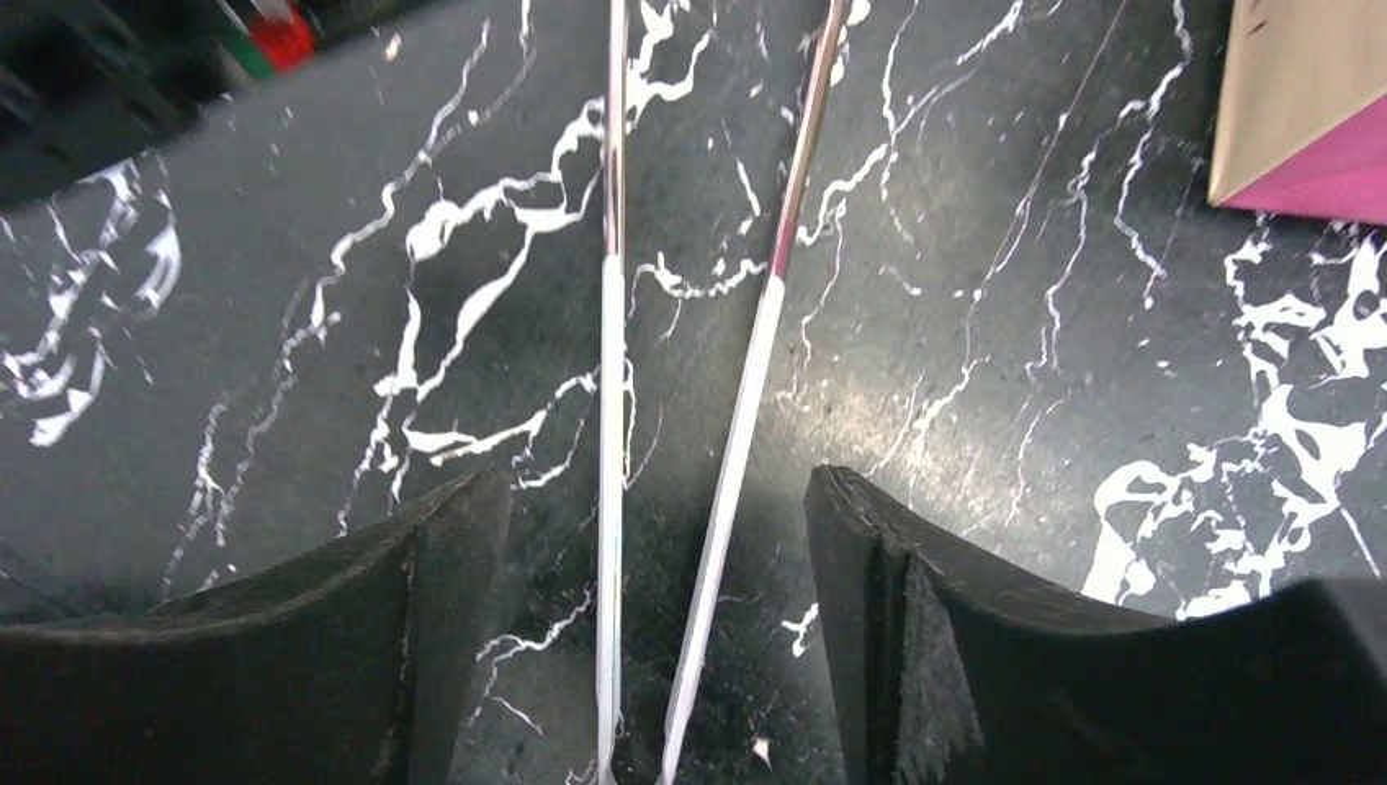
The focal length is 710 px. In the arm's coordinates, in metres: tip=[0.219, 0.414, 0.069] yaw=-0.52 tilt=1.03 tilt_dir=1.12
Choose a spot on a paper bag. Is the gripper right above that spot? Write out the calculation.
Paper bag: at (1302, 105)
Going straight down, the gripper lands at: (682, 487)
Gap right in the image: about 0.148 m
Gap up in the image: about 0.084 m
Image right, in the arm's axes = (cos(yaw), sin(yaw)) = (cos(-0.52), sin(-0.52)) = (0.868, -0.497)
Image up, in the arm's axes = (-sin(yaw), cos(yaw)) = (0.497, 0.868)
Move = gap right * image right + gap up * image up = 0.148 * (0.868, -0.497) + 0.084 * (0.497, 0.868) = (0.170, -0.001) m
Target = tip + move = (0.219, 0.414) + (0.170, -0.001) = (0.389, 0.413) m
Distance to move = sqrt(0.170^2 + (-0.001)^2) = 0.170 m
Lined up (within 0.02 m)? 0.170 >= 0.02, so no
